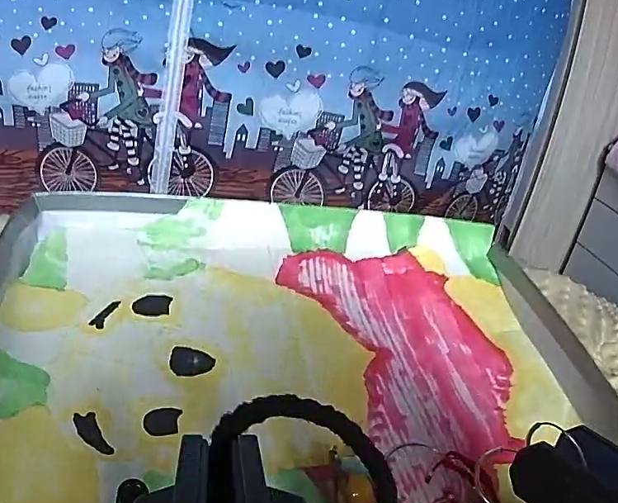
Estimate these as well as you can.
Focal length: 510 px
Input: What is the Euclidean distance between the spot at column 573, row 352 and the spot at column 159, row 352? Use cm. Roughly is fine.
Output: Estimated: 27 cm.
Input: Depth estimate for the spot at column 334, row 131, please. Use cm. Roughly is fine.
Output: Roughly 81 cm from the viewpoint.
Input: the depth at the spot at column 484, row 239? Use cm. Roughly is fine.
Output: About 39 cm.
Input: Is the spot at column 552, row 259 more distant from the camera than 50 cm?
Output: yes
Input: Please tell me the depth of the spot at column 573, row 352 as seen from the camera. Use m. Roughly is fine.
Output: Roughly 0.31 m.
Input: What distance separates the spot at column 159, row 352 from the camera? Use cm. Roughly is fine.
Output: 24 cm or so.
